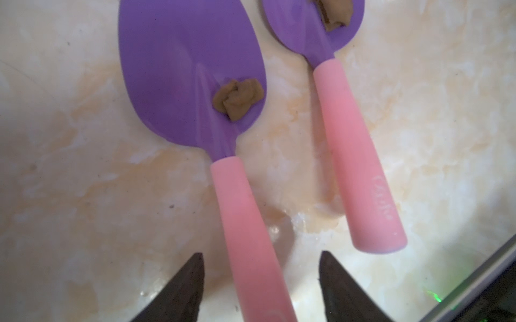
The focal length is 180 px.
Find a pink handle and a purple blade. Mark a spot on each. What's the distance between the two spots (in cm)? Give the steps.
Pink handle: pixel (377, 231), depth ≈ 8.9 cm
Purple blade: pixel (187, 48), depth ≈ 9.8 cm
Gap in the image plane ≈ 13.2 cm
Depth gap = 9.8 - 8.9 = 0.9 cm
Straight-line distance = √(gap in the image plane² + depth gap²) = √(13.2² + 0.9²) = 13.2 cm
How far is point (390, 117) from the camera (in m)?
0.134
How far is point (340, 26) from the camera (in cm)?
11.8
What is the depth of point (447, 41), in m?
0.148
